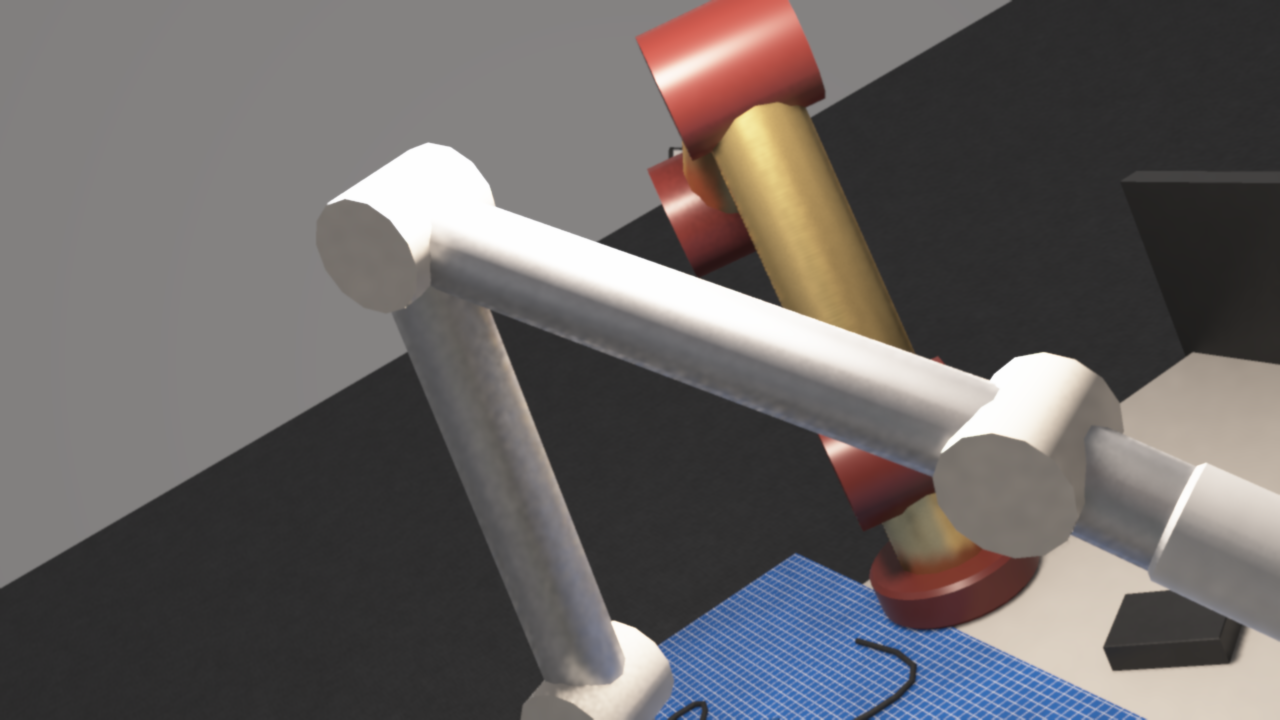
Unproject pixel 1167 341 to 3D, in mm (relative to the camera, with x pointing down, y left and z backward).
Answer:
(-34, -974, -2961)

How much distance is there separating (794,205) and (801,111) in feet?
0.229

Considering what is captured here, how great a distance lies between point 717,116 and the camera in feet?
3.770

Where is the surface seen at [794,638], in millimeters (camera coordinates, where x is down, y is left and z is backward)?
(228, -127, -1315)

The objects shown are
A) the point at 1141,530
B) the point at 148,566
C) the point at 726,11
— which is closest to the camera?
the point at 1141,530

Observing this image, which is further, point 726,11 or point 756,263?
point 756,263

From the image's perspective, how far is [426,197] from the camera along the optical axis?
850 millimetres

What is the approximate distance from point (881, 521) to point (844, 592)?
14.5cm

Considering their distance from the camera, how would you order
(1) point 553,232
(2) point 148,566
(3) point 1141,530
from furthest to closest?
(2) point 148,566 > (1) point 553,232 > (3) point 1141,530

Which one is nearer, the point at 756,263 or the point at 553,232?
the point at 553,232

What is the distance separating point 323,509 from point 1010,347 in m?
1.972

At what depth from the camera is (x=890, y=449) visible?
2.499ft

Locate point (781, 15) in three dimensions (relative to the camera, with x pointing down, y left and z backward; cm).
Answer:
(-24.4, -10.0, -113.4)

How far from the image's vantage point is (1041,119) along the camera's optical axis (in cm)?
465.7

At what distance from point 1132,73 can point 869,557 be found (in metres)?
2.507

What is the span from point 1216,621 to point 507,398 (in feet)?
1.635

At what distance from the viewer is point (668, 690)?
3.310 ft

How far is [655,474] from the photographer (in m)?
3.486

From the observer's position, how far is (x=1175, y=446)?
1.325 meters

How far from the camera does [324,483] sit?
4.535m

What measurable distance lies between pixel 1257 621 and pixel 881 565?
0.595 m

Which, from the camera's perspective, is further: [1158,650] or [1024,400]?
[1158,650]

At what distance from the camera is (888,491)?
1.199 metres
